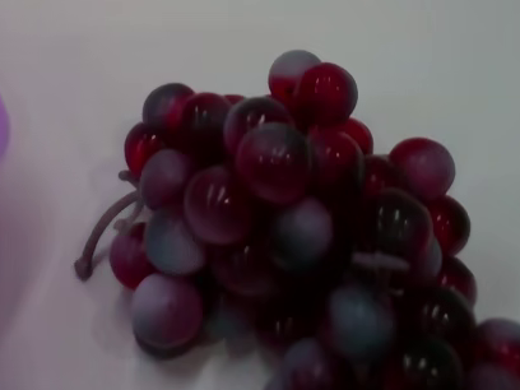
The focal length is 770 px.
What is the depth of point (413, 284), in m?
0.191
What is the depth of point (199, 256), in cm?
20.3
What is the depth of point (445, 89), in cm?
29.9
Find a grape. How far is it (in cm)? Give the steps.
Pixel: (216, 202)
Endpoints: (187, 222), (245, 193)
Size in pixels = √((245 - 187)² + (222 - 193)²) = 65 px
Physical size ≈ 1.7 cm
Distance from the camera = focal length · physical size / size in pixels = 770 · 1.7 / 65 = 20.1 cm
